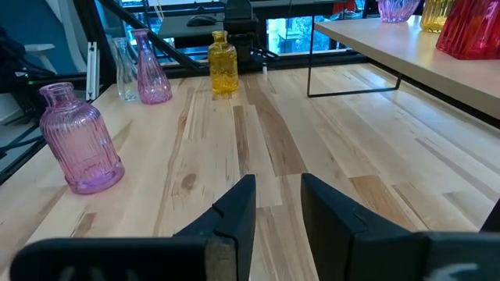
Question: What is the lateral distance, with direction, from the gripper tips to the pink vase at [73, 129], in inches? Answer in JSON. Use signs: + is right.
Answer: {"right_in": -8.2}

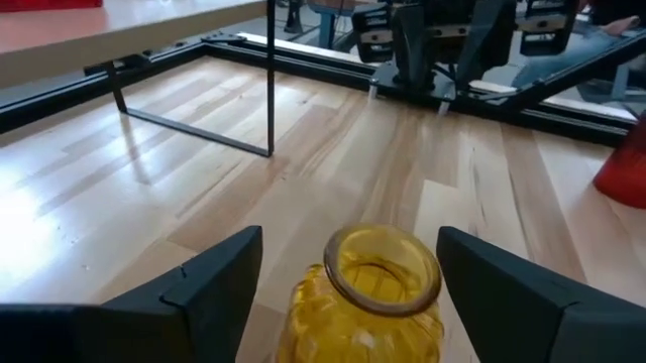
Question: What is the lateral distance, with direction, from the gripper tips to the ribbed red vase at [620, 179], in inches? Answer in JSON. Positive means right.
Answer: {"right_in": 11.6}

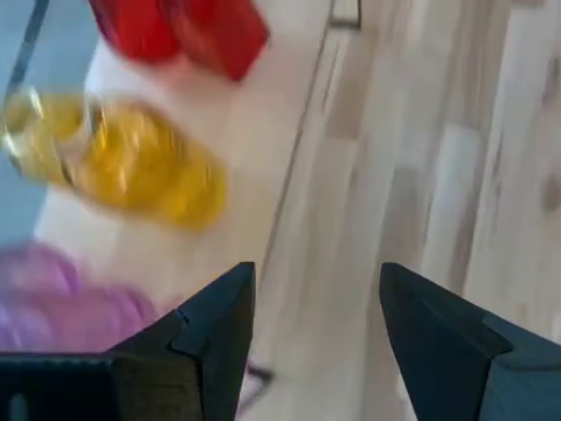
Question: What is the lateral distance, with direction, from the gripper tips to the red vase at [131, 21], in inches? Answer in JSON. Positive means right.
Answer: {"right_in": -5.0}

